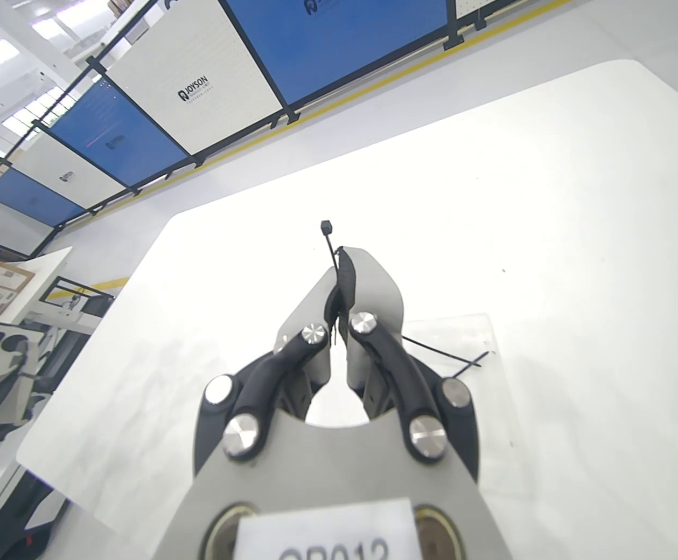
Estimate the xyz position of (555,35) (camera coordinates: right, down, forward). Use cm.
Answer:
(115.5, -130.4, 119.8)

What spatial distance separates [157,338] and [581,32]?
2.168m

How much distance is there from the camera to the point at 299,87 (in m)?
2.051

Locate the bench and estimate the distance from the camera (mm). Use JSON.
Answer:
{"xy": [533, 186], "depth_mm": 258}

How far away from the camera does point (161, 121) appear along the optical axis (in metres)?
2.463

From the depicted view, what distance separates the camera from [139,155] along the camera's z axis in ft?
9.385

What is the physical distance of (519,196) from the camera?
0.260 meters

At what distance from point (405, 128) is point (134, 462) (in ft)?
5.667

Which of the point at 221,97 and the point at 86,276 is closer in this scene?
the point at 221,97

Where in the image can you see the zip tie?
(326, 226)

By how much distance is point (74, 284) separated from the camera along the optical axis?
76.30 inches

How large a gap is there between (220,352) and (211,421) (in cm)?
32.9

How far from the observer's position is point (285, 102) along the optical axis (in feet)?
7.147

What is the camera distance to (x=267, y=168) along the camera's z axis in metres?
1.982

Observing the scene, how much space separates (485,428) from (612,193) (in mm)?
244

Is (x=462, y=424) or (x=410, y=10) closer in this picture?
(x=462, y=424)

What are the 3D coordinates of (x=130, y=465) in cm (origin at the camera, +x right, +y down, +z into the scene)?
(-27.5, 24.5, 33.3)

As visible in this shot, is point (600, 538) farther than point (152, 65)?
No

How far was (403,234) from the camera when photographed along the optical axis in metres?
0.310
